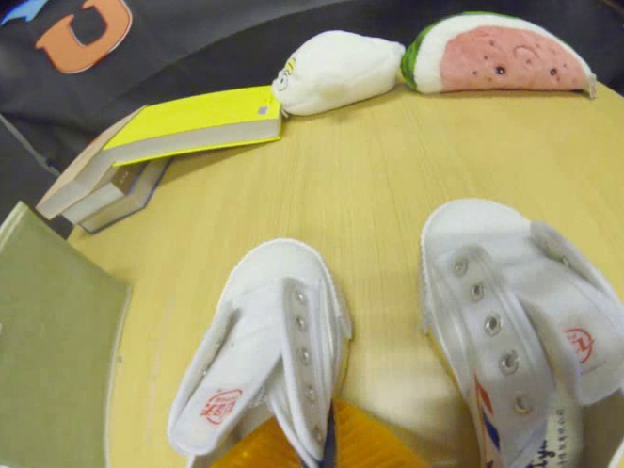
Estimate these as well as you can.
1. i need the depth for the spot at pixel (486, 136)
Somewhere near 0.262m.
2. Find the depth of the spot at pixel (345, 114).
About 0.382m from the camera.
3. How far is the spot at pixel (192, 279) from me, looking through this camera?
That's 0.270m.
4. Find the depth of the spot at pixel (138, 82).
It's 0.549m away.
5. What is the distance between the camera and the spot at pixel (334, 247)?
About 0.232m.
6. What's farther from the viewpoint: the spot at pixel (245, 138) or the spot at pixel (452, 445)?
The spot at pixel (245, 138) lies farther out.
